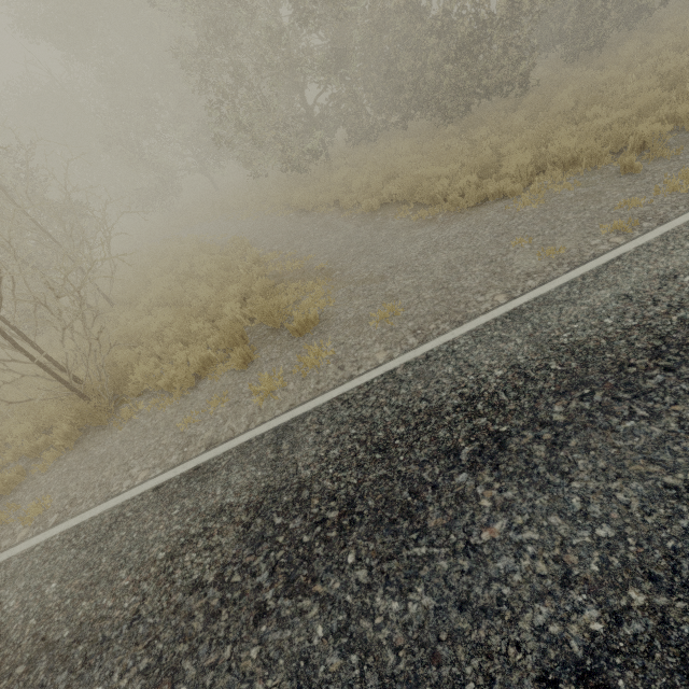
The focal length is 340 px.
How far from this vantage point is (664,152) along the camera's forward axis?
6.54m

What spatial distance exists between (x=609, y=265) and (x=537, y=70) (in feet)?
59.5

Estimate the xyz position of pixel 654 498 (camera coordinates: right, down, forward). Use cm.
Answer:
(221, 110, 246)

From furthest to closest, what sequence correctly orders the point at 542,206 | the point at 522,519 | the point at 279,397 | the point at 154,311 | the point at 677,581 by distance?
1. the point at 154,311
2. the point at 542,206
3. the point at 279,397
4. the point at 522,519
5. the point at 677,581

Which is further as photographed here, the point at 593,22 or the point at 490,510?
the point at 593,22

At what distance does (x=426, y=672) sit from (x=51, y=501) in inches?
241

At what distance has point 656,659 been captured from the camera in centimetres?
191

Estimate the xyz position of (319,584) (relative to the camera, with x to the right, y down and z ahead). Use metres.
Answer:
(-0.21, 1.98, 2.85)

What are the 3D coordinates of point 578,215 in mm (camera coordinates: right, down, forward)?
(4182, -2298, 6152)

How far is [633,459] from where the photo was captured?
106 inches

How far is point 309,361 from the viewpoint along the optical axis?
220 inches

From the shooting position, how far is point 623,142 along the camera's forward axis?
24.1 feet

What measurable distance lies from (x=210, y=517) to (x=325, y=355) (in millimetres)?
2839

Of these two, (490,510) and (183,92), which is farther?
(183,92)

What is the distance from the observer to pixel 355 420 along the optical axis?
4.16 metres

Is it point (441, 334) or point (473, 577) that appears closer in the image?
point (473, 577)

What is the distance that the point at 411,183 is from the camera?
404 inches

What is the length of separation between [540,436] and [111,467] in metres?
6.20

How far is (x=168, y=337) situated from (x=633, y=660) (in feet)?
31.7

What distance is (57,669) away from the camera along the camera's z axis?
3139 millimetres

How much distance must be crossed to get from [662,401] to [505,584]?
6.79 ft

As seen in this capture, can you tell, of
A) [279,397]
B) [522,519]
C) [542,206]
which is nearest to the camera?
[522,519]

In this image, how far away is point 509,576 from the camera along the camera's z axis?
2424 millimetres
